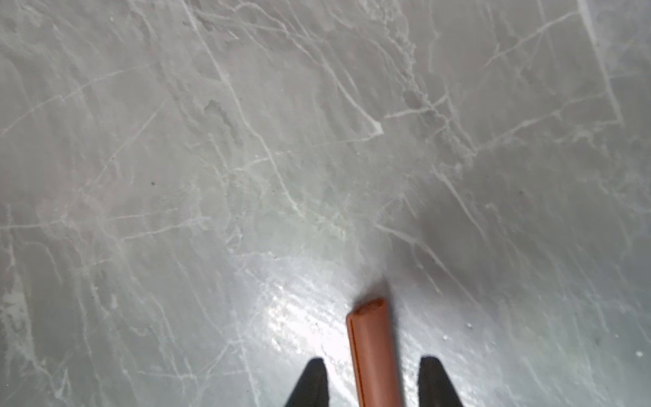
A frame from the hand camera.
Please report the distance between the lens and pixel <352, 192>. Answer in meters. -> 0.127 meters
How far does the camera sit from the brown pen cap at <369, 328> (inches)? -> 5.0 inches
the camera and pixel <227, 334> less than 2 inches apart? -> No
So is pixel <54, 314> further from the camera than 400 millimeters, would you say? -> No
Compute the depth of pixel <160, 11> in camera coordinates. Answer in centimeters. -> 13.2 centimeters
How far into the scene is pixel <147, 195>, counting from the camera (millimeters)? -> 146 millimeters
